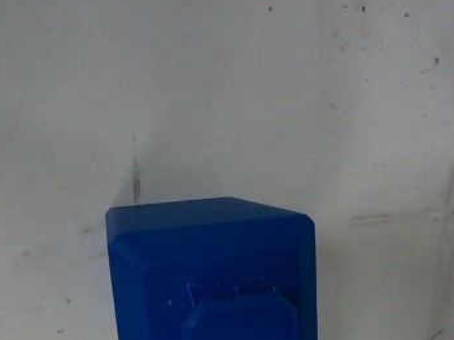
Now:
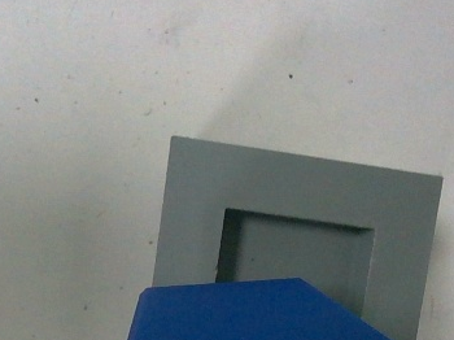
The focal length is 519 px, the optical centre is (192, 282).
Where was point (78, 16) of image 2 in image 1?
out of view
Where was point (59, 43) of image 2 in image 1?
out of view
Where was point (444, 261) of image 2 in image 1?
out of view
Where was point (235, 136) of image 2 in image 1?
out of view
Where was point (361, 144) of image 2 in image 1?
out of view
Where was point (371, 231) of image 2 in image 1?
out of view
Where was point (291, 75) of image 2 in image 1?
out of view
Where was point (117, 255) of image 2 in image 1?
out of view
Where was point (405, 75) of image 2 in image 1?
out of view
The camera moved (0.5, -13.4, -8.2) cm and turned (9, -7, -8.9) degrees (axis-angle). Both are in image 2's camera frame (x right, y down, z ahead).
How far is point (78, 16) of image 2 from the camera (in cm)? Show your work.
In image 1: out of view, so can't triangulate
Depth by eye ≈ 23.8 cm
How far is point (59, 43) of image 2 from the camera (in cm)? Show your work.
In image 1: out of view, so can't triangulate
Depth by eye ≈ 23.8 cm
